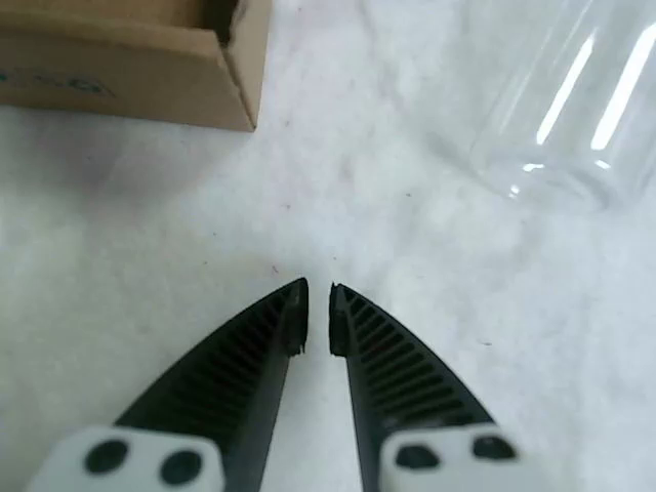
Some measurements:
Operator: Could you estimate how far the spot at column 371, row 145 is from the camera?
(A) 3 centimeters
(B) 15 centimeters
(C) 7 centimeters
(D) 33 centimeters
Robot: (B) 15 centimeters
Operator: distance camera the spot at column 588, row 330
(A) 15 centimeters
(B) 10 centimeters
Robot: (A) 15 centimeters
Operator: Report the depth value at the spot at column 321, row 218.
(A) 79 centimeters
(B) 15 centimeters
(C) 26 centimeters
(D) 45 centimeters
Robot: (B) 15 centimeters
